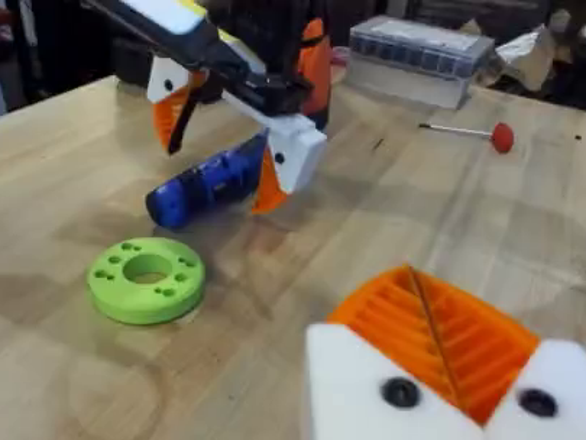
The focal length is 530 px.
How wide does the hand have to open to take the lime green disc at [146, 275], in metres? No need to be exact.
roughly 0.09 m
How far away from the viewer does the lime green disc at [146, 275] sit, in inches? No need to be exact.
Roughly 17 in.
